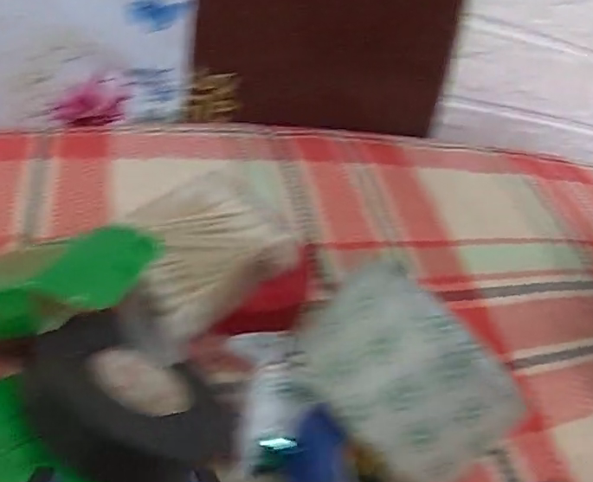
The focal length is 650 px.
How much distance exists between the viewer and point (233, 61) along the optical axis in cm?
41.8

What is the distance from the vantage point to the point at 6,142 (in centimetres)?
35.3

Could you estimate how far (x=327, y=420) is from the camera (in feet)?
0.70

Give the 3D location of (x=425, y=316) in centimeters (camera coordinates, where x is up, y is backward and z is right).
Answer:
(-2.3, -20.4, 4.2)

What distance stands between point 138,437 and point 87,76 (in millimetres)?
279

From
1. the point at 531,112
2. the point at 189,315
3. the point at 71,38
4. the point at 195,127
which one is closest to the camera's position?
the point at 189,315

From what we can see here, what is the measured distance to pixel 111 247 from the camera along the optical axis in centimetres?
22.4

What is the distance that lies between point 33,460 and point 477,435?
0.464ft

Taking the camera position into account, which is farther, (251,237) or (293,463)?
(251,237)

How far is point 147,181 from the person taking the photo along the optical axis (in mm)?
349

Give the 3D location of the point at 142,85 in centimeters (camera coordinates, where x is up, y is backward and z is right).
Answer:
(10.3, -40.5, -9.5)

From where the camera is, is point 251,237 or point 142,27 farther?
point 142,27

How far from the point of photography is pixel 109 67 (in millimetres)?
389

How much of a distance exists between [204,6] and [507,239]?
0.767 ft

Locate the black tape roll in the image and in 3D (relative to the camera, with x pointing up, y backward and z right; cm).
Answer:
[117,411], at (-5.1, -18.2, -5.2)

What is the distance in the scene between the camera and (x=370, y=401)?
0.663 feet

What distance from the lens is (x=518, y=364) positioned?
1.018 feet

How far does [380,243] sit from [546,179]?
19.8 cm
